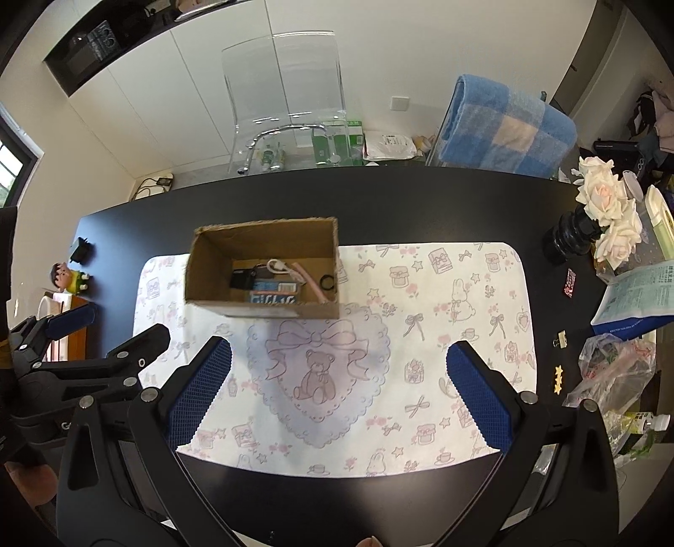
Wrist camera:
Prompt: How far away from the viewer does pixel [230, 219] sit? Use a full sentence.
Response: The range from the camera to pixel [230, 219] is 47.5 centimeters.

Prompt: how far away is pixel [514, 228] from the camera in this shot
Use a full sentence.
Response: The image puts pixel [514, 228] at a depth of 44.8 centimeters.

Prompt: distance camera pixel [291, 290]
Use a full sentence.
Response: In this image, the depth of pixel [291, 290] is roughly 39.5 centimeters.

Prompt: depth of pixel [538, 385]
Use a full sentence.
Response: From where the picture was taken, pixel [538, 385] is about 33.5 centimeters away.

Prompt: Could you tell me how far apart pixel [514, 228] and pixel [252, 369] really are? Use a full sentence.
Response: From pixel [514, 228] to pixel [252, 369] it is 57.4 centimeters.

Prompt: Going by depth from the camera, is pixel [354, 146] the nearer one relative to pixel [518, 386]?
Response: no

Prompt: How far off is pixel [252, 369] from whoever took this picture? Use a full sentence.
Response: Along the camera's viewing axis, pixel [252, 369] is 37.5 centimeters out.

